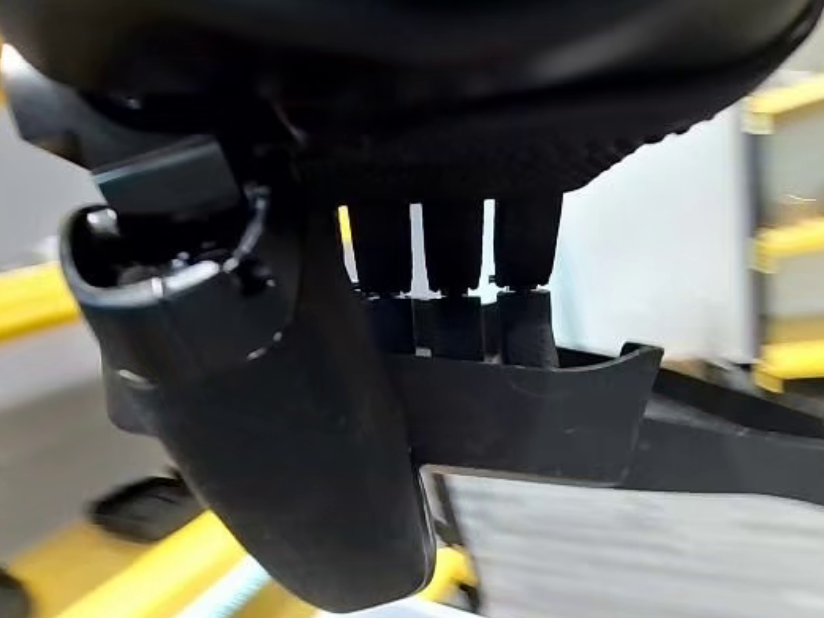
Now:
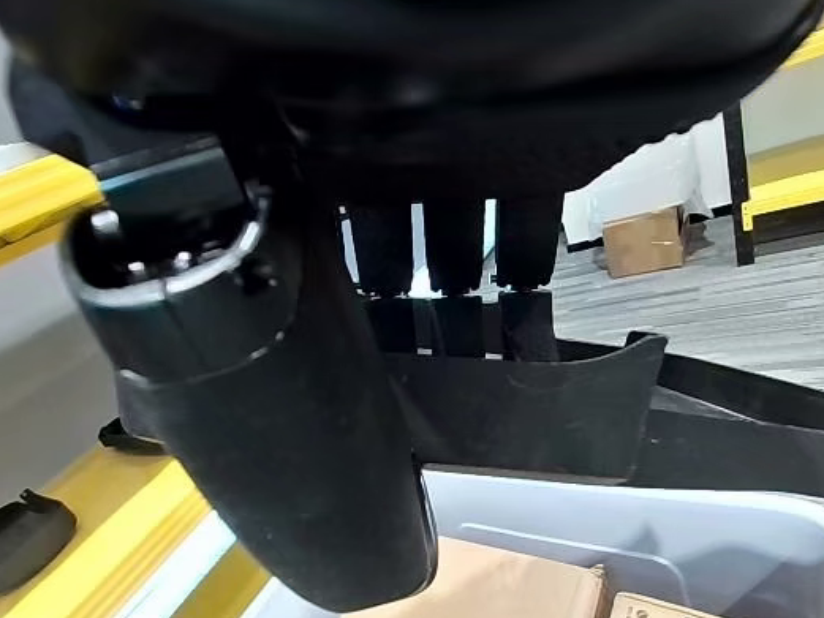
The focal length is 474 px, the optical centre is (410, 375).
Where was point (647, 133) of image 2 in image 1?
on the gripper
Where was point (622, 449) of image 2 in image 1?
on the gripper
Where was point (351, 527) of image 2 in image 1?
on the gripper
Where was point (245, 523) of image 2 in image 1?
on the gripper
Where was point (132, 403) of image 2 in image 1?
on the gripper
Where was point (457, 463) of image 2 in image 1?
on the gripper
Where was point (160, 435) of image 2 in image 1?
on the gripper
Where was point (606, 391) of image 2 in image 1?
on the gripper
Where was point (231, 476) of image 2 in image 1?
on the gripper
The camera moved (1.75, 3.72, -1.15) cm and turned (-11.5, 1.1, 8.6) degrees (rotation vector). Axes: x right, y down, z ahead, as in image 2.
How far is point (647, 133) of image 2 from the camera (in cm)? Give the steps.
Match in image 1: it moves with the camera, so can't triangulate
Estimated depth ≈ 5.2 cm
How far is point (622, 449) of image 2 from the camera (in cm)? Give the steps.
Match in image 1: it moves with the camera, so can't triangulate
Estimated depth ≈ 8.5 cm
